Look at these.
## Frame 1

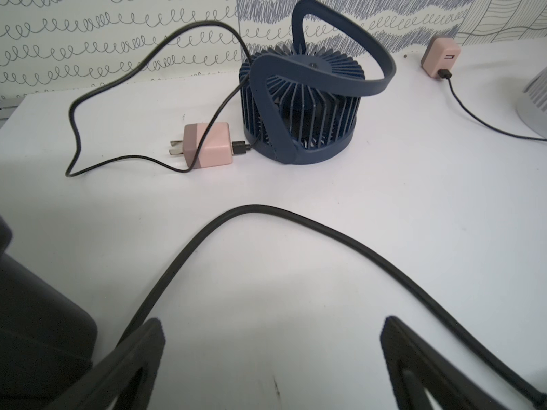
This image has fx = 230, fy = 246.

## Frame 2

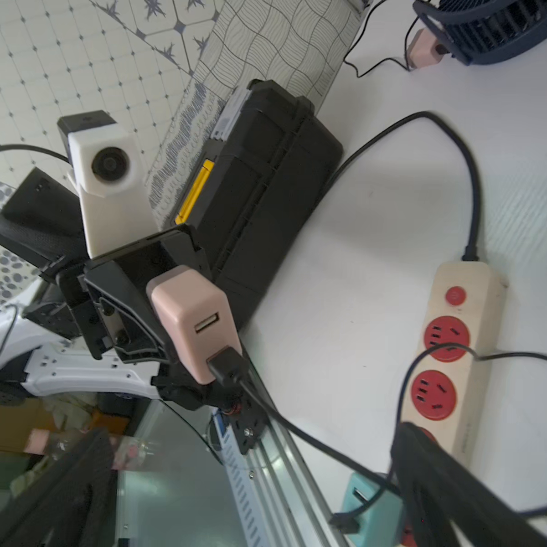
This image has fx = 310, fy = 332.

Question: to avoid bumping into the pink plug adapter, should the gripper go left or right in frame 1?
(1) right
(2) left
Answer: 2

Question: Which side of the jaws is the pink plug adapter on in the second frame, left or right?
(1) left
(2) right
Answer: 1

